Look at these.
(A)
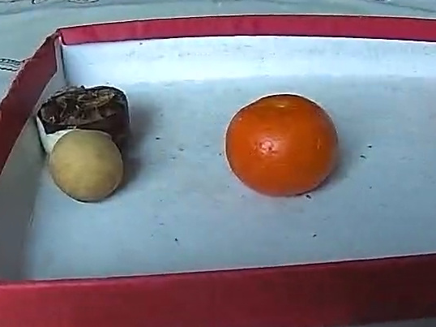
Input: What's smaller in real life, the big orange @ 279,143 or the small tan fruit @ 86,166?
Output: The small tan fruit
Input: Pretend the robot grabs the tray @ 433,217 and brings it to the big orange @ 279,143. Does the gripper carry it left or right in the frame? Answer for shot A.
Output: Left
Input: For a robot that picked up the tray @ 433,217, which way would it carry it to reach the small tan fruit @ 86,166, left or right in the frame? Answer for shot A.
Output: Left
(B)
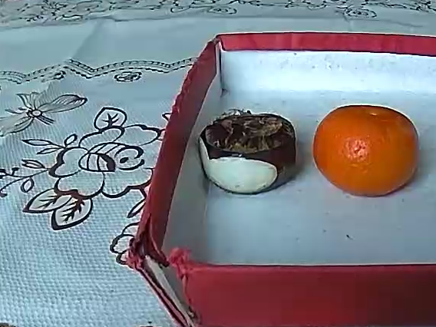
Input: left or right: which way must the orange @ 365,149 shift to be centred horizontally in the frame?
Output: Left
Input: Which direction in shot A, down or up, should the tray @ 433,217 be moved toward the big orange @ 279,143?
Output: Up
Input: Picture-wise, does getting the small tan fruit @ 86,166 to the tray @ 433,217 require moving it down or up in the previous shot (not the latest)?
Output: Down
